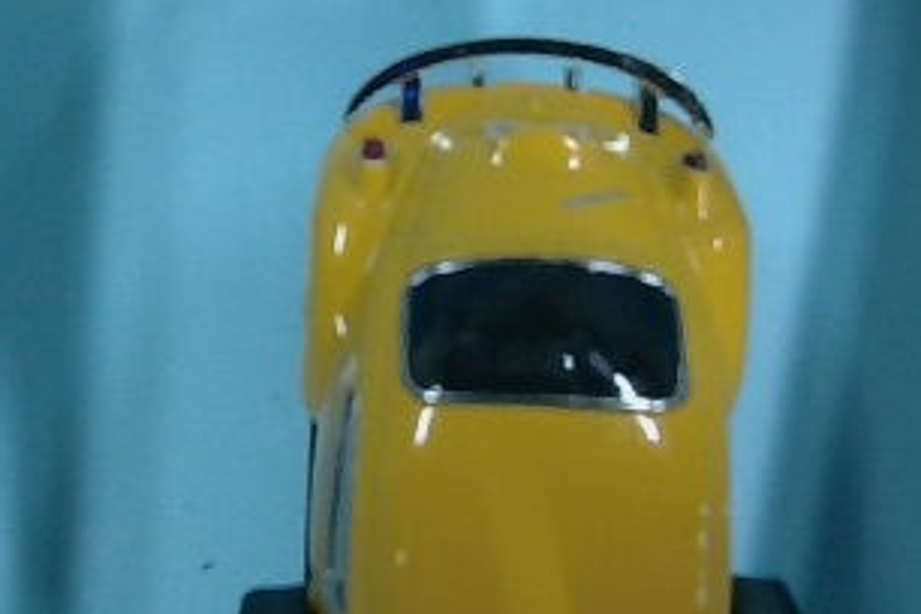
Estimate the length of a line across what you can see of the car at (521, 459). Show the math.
Actual size ≈ 4.3 cm
Edge pixels: (312, 456), (727, 463)
Size in the image = √((727 - 312)² + (463 - 456)²) = 415 px
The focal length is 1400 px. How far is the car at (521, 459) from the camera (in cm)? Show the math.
Depth = focal length × actual size / size in the image = 1400 × 4.3 / 415 = 14.5 cm
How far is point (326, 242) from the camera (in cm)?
15.4
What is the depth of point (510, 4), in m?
0.189
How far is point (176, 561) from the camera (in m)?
0.204
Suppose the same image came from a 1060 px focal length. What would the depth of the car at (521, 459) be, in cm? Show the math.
Depth = focal length × actual size / size in the image = 1060 × 4.3 / 415 = 11.0 cm
